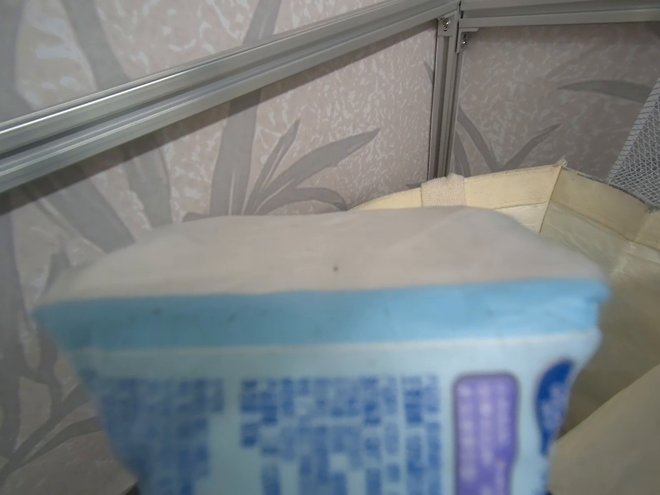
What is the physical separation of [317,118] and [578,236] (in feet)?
0.99

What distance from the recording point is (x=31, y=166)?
19.1 centimetres

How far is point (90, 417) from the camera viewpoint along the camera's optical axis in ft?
1.06

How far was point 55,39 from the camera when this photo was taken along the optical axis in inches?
7.81

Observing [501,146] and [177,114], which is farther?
[501,146]

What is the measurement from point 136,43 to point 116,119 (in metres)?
0.06

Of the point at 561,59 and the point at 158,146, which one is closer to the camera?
the point at 158,146

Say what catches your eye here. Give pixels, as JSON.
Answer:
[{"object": "pale-blue plastic-wrapped tissue pack", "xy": [335, 343]}]

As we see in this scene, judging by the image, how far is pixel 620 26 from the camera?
306 mm

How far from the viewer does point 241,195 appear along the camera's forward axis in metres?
0.34

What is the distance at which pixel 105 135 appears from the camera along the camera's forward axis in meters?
0.20

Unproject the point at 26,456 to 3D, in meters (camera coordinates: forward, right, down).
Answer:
(0.295, -0.304, 0.197)

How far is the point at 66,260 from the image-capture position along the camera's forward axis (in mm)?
252

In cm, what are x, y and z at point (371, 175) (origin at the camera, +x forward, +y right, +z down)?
(47.8, 7.4, -11.6)

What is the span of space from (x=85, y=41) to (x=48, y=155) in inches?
3.24

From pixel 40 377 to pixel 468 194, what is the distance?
0.43m

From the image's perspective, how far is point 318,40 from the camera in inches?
11.18

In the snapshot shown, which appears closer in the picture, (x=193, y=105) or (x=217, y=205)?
(x=193, y=105)
